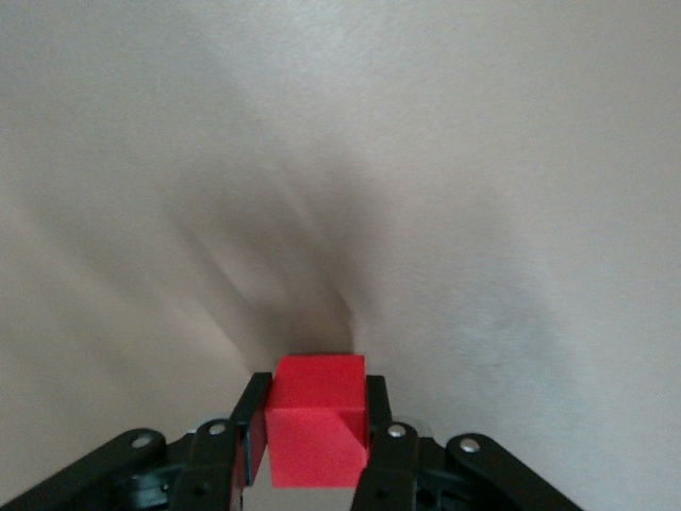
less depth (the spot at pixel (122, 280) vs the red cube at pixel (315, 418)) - the red cube at pixel (315, 418)
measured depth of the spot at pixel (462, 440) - 11.1 centimeters
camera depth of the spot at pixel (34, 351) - 18.2 centimeters
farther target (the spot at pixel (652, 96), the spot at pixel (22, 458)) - the spot at pixel (22, 458)
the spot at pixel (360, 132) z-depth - 15.2 centimeters
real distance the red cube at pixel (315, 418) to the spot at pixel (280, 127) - 10.4 centimeters
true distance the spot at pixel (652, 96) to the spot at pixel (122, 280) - 21.4 centimeters
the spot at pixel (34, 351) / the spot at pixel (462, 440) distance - 18.4 centimeters
